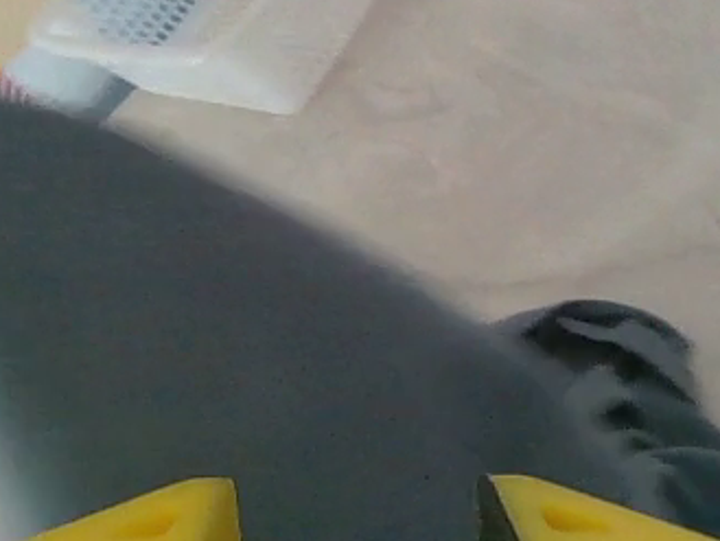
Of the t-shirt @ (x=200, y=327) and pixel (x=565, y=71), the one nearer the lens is the t-shirt @ (x=200, y=327).
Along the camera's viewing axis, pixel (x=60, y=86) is 75.1 centimetres out.
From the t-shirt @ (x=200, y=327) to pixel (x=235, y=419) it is 1.5 centimetres.
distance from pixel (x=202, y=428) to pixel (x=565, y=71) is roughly 41.9 centimetres
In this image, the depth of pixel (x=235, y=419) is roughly 13.0 centimetres.
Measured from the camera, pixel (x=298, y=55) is 56.3 centimetres away.
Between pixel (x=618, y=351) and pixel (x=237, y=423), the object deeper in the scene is pixel (x=618, y=351).
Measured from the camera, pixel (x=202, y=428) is 12.8 centimetres away.
